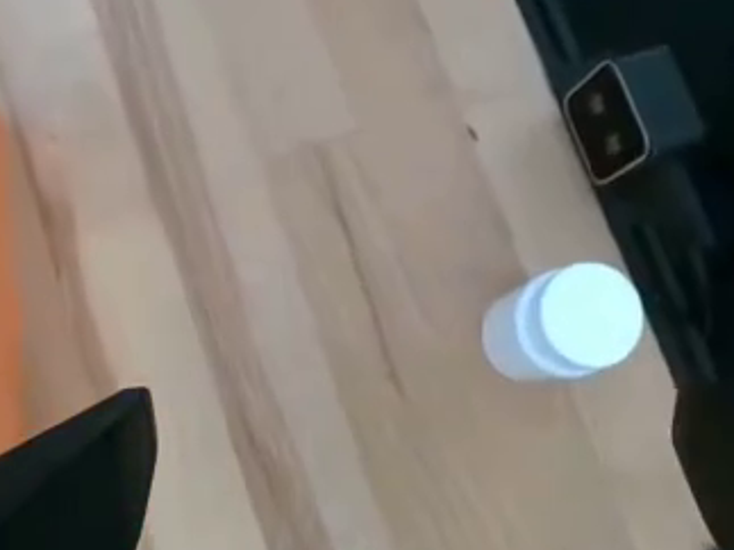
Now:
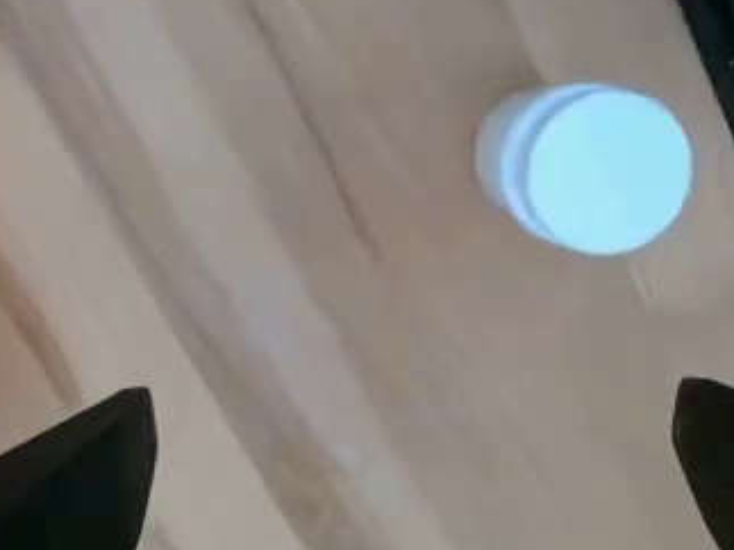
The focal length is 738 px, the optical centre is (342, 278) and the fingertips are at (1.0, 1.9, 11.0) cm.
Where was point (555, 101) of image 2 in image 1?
[548, 276]
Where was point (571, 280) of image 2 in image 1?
[546, 436]
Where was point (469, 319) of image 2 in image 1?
[468, 458]
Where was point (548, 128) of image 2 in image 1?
[549, 286]
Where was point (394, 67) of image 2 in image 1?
[430, 264]
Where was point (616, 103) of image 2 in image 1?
[594, 273]
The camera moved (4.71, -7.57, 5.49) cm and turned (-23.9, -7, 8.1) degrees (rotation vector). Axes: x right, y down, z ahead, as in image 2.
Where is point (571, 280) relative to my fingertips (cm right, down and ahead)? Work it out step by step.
In image 1: (546, 436)
Lens distortion: small
Corrected for the turn = (546, 436) rotated by (23.9, 7, -8.1) degrees = (649, 85)
Disparity in y = 85 − 280 = -195 px
Pixels from centre = 85 − 278 = -193 px
Depth = (focal length × move down − pixels from centre × move ahead) / disparity = (738 × (-7.57) − (-193) × 5.49) / (-195) = (-5586.66 − (-1059.57)) / (-195) = -4527.09 / (-195) = 23.2 cm
Right of the camera = (x − centre x) × depth / focal length = (571 − 342) × 23.2 / 738 = 7.2 cm
Down from the camera = (y − centre y) × depth / focal length = (280 − 278) × 23.2 / 738 = 0.1 cm
From the fingertips = (right, down, depth) − fingertips = (7.2, 0.1, 23.2) − (1.0, 1.9, 11.0) = (6.2, -1.8, 12.2) cm
Between the fingers? no
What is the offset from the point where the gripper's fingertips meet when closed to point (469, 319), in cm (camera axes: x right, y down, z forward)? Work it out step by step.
In image 1: (468, 458)
Lens distortion: small
Corrected for the turn = (468, 458) rotated by (23.9, 7, -8.1) degrees = (565, 120)
Disparity in y = 120 − 319 = -199 px
Pixels from centre = 120 − 278 = -158 px
Depth = (focal length × move down − pixels from centre × move ahead) / disparity = (738 × (-7.57) − (-158) × 5.49) / (-199) = (-5586.66 − (-867.42)) / (-199) = -4719.24 / (-199) = 23.7 cm
Right of the camera = (x − centre x) × depth / focal length = (469 − 342) × 23.7 / 738 = 4.1 cm
Down from the camera = (y − centre y) × depth / focal length = (319 − 278) × 23.7 / 738 = 1.3 cm
From the fingertips = (right, down, depth) − fingertips = (4.1, 1.3, 23.7) − (1.0, 1.9, 11.0) = (3.1, -0.6, 12.7) cm
Between the fingers? no
